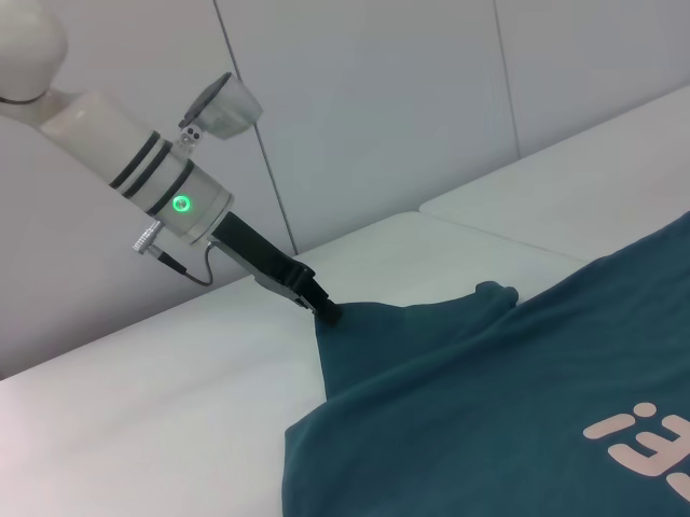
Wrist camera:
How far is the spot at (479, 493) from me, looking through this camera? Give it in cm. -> 37.6 cm
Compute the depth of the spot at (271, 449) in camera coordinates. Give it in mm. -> 471 mm
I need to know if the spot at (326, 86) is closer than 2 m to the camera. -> yes
